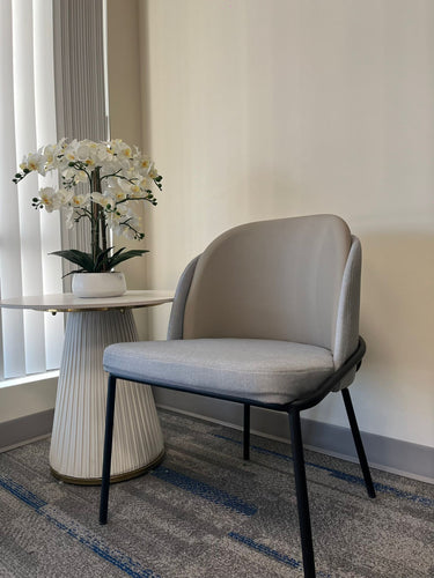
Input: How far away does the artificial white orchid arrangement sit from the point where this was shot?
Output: 1.68 metres.
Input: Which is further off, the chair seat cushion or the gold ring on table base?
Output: The gold ring on table base.
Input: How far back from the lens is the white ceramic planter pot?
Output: 1.74 metres.
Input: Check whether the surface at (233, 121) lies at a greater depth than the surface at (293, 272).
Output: Yep.
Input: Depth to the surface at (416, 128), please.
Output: 1.70 metres.
